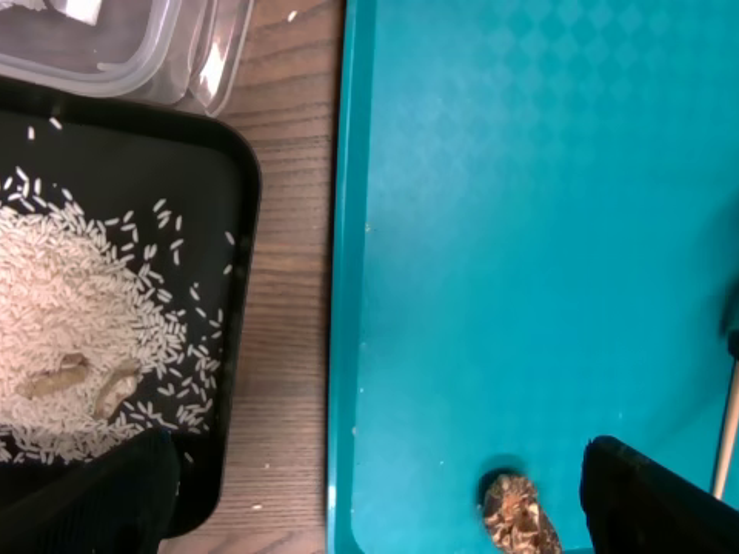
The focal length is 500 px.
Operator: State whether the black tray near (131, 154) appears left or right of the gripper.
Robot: Left
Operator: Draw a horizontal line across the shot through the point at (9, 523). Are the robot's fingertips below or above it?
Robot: Above
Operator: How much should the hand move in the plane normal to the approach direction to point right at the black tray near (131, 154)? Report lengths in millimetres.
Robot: Left 113 mm / up 23 mm
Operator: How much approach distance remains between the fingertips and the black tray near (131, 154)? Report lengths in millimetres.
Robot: 157 mm
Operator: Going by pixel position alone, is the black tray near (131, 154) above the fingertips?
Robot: Yes
